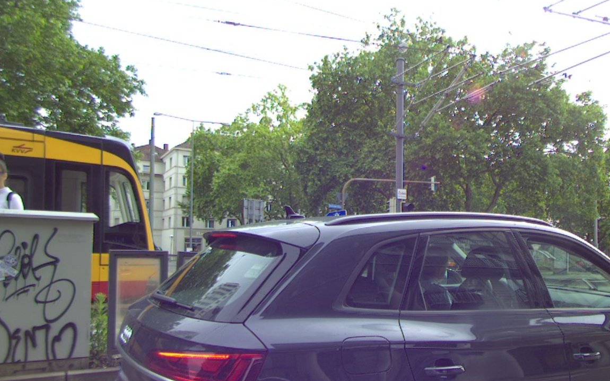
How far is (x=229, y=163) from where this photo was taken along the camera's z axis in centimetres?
5428

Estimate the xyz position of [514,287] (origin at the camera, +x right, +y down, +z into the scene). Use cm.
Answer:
(112, 49, 266)

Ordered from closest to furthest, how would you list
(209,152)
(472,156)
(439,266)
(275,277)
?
(275,277), (439,266), (472,156), (209,152)

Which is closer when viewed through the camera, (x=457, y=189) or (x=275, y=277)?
(x=275, y=277)

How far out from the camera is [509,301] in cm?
271

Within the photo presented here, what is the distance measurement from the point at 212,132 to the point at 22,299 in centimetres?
6442

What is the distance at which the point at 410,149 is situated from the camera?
37317 millimetres

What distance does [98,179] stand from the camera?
1025 centimetres

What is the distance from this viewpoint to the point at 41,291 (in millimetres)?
4283

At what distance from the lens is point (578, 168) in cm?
4453

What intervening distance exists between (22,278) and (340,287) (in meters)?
3.02

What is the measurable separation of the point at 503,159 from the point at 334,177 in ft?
66.4

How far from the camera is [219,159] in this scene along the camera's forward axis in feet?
200

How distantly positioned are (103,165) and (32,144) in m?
1.17

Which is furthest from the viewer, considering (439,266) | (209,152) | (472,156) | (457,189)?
(209,152)

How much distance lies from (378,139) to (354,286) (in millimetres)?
41672

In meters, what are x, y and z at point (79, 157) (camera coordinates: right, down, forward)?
(-4.06, -0.56, 10.02)

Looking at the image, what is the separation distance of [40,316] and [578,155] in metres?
44.3

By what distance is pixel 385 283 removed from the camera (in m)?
2.36

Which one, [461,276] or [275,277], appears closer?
[275,277]

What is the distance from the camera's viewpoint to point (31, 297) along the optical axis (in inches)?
165

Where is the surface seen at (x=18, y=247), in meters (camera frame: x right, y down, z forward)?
(-2.22, 0.43, 4.27)
